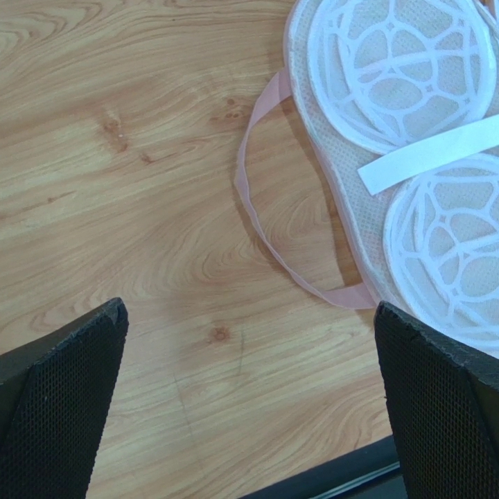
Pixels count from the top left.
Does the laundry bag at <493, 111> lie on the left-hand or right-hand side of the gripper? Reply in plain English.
It's right for the laundry bag at <493, 111>.

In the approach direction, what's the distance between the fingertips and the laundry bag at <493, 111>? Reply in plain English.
0.243 m along the approach axis.

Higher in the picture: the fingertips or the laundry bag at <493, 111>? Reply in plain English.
The laundry bag at <493, 111> is higher in the picture.

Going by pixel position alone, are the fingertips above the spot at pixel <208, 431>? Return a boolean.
True.

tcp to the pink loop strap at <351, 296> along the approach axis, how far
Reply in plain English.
Looks like 0.114 m.

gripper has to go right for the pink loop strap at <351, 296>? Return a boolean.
True

